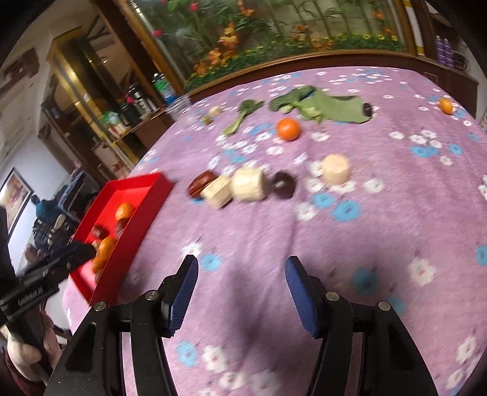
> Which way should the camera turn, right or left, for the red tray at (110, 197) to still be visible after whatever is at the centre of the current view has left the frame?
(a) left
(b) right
a
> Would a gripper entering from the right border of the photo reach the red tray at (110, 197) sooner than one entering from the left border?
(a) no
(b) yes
a
